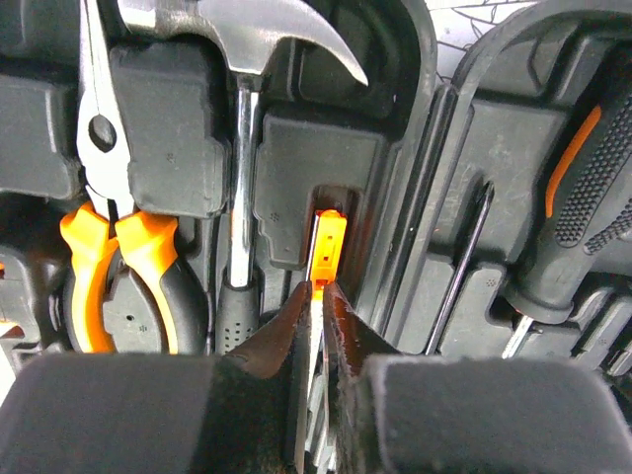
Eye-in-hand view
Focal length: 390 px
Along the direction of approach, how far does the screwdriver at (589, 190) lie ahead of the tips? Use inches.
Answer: 0.4 in
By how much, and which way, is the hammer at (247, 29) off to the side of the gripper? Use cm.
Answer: 2.0 cm left
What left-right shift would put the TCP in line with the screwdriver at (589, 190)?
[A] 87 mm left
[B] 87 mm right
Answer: B
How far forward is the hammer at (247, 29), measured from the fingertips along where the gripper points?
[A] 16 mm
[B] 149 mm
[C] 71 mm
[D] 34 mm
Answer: D
